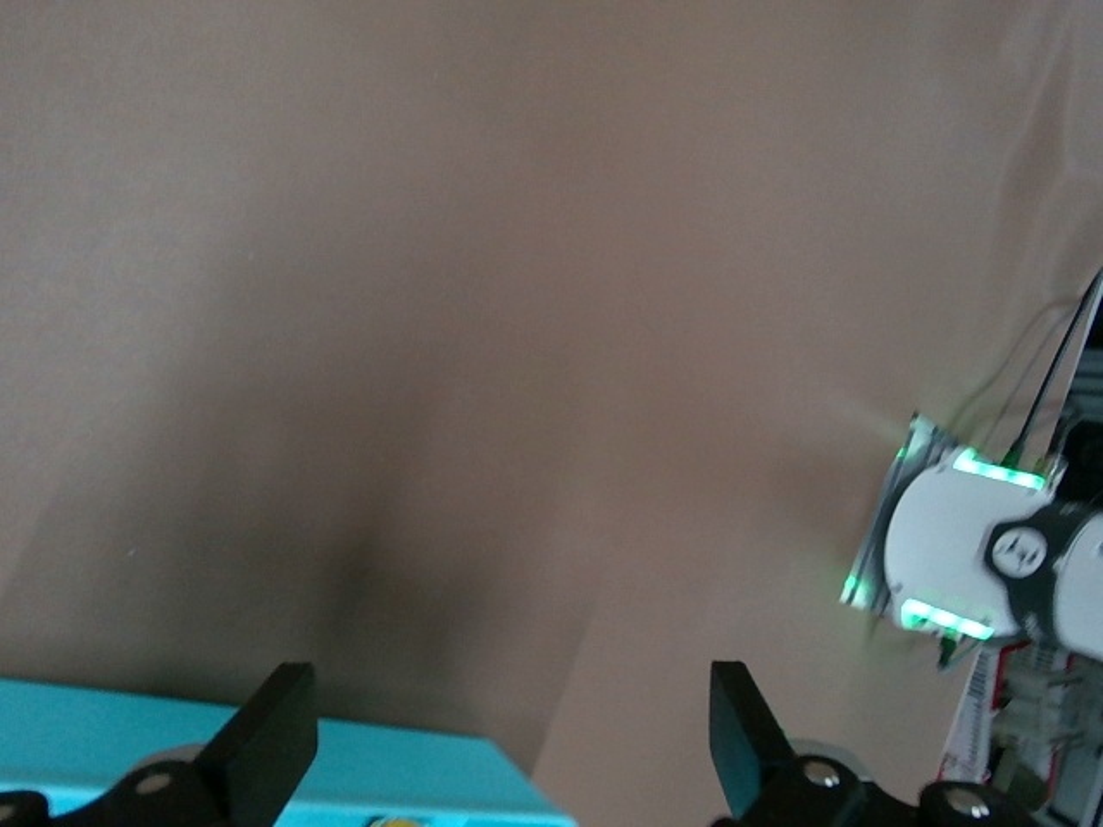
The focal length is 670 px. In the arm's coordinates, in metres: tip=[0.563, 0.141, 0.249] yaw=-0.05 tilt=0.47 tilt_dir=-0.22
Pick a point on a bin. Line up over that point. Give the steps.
Bin: pixel (397, 767)
Going straight down, the gripper lands at: (342, 464)
Error right in the picture ~ 0.008 m
Error up in the picture ~ -0.160 m
Picture right, in the arm's axes = (cos(yaw), sin(yaw)) = (cos(-0.05), sin(-0.05)) = (0.999, -0.050)
Picture up, in the arm's axes = (-sin(yaw), cos(yaw)) = (0.050, 0.999)
Move = error right * picture right + error up * picture up = 0.008 * (0.999, -0.050) + (-0.160) * (0.050, 0.999) = (0.000, -0.160) m
Target = tip + move = (0.563, 0.141) + (0.000, -0.160) = (0.563, -0.019) m
Length of the move = sqrt(0.000**2 + (-0.160)**2) = 0.160 m
Lined up already (within 0.02 m)? 0.160 >= 0.02, so no
